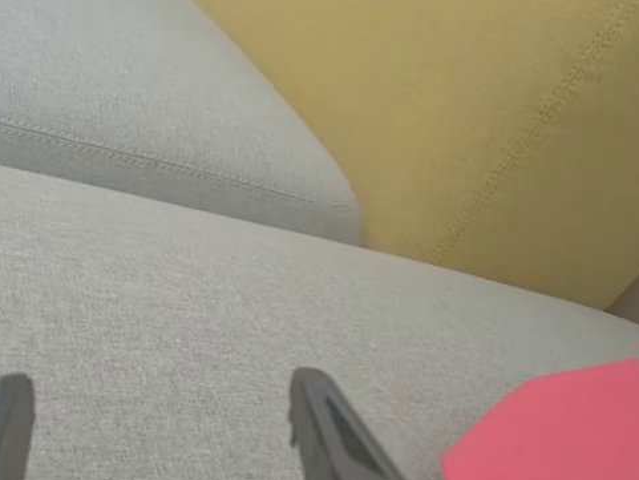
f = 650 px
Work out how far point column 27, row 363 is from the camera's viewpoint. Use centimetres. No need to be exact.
20 cm.

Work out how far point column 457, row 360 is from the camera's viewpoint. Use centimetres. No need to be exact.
37 cm.

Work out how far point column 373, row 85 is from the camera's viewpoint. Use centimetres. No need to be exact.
81 cm.

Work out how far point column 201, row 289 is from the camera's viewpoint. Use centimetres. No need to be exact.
31 cm.

